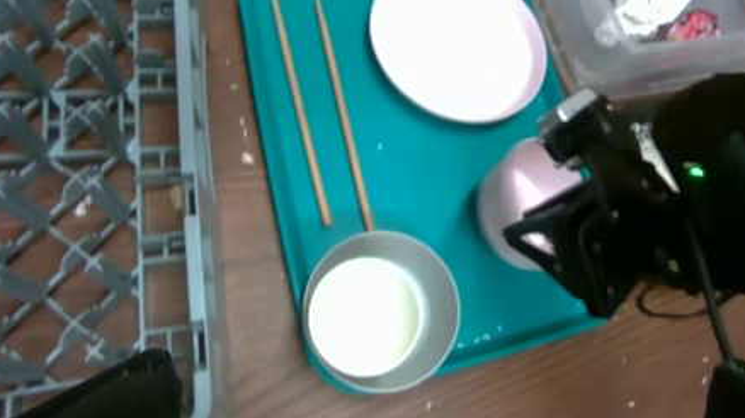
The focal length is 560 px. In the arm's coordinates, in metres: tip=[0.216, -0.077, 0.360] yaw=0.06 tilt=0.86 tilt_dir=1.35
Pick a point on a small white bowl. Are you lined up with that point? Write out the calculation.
Small white bowl: at (506, 197)
Going straight down, the gripper lands at: (296, 387)
Gap right in the picture ≈ 0.154 m
Gap up in the picture ≈ 0.154 m
Picture right, in the arm's axes = (cos(yaw), sin(yaw)) = (cos(0.06), sin(0.06)) = (0.998, 0.060)
Picture up, in the arm's axes = (-sin(yaw), cos(yaw)) = (-0.060, 0.998)
Move = gap right * picture right + gap up * picture up = 0.154 * (0.998, 0.060) + 0.154 * (-0.060, 0.998) = (0.144, 0.163) m
New position = tip + move = (0.216, -0.077) + (0.144, 0.163) = (0.360, 0.086) m
Length of the move = sqrt(0.144^2 + 0.163^2) = 0.217 m
Lined up (within 0.02 m)? 0.217 >= 0.02, so no
